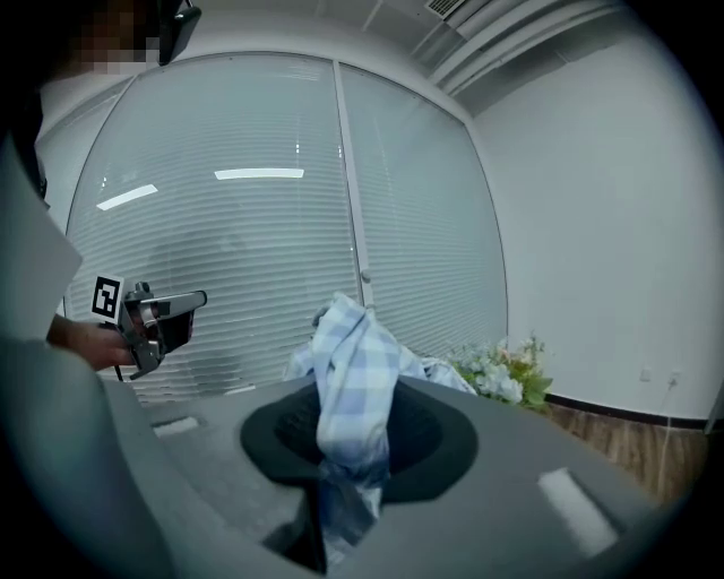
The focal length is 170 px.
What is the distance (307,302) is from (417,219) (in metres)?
0.534

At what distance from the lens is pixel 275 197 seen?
1.453ft

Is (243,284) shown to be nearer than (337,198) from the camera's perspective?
Yes

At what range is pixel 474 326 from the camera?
0.817m

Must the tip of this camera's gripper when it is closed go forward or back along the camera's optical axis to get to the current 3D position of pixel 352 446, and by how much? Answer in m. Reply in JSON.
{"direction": "back", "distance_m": 0.040}

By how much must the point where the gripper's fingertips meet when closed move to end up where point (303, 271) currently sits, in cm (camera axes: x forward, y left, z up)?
(37.1, 16.2, 10.1)

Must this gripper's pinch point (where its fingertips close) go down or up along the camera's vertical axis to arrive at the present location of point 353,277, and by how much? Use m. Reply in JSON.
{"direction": "up", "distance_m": 0.087}

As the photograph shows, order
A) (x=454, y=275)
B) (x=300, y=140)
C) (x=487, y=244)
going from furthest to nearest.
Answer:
(x=487, y=244)
(x=454, y=275)
(x=300, y=140)

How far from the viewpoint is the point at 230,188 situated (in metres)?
0.386

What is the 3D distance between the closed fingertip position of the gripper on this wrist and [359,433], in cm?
4.3

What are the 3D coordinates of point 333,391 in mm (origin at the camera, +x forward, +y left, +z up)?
(72, 13, -48)

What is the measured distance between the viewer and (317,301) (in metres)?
0.491

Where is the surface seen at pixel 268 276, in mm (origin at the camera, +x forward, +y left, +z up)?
(439, 259, 33)

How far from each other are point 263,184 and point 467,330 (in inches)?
41.72

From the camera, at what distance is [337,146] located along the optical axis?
50.9 cm

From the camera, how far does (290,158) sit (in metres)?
0.454

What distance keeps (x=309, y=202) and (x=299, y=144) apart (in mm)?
238

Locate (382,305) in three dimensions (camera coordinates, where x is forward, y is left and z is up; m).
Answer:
(0.565, -0.070, -0.059)

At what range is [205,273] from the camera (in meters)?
0.365

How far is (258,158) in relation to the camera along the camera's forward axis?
41.4 cm

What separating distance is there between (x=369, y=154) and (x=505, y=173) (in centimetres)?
121.2

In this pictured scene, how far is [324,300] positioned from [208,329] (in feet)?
1.115

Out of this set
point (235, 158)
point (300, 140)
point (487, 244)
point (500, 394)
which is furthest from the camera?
point (487, 244)

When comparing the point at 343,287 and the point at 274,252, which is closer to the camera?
the point at 274,252

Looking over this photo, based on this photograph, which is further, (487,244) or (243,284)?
(487,244)

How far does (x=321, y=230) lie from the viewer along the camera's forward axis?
0.497 m

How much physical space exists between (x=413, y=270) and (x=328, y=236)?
1.101ft
